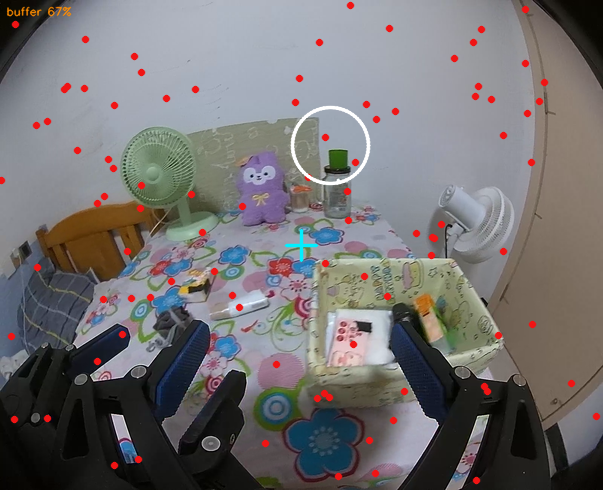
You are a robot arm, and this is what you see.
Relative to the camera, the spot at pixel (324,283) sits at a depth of 28.7 cm.
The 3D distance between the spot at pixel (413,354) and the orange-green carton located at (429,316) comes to 19.2 cm.
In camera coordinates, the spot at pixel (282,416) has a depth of 21.2 cm.
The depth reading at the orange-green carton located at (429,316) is 24.1 cm.
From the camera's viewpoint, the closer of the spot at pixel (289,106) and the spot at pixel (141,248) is the spot at pixel (289,106).
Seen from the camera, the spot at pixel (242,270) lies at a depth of 45.2 cm.
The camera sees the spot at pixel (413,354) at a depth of 8.4 cm.
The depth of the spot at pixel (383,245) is 49.7 cm.
